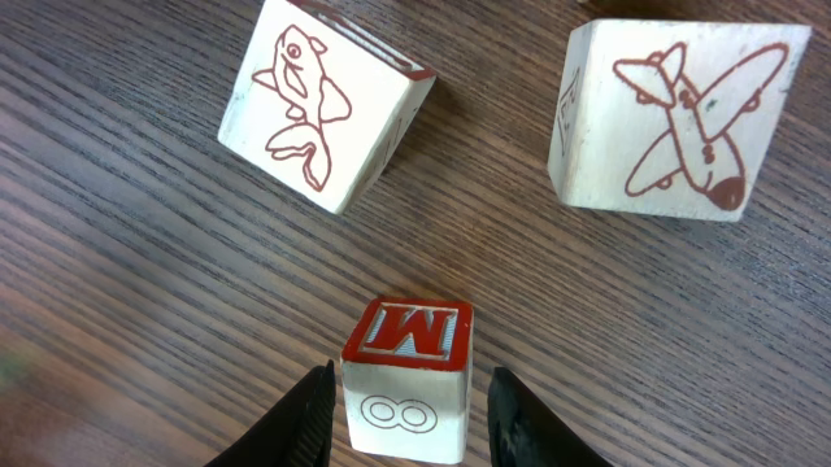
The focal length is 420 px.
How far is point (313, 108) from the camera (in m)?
0.076
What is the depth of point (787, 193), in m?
0.094
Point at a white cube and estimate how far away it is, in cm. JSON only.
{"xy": [330, 91], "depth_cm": 7.5}
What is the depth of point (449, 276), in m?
0.118
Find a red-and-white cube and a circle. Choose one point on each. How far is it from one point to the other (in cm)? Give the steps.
Red-and-white cube: at (408, 350), depth ≈ 10.2 cm
Circle: at (413, 415), depth ≈ 10.0 cm
Offset in the image plane ≈ 1.5 cm
Depth offset = 10.2 - 10.0 = 0.2 cm
Straight-line distance = √(offset in the image plane² + depth offset²) = √(1.5² + 0.2²) = 1.5 cm
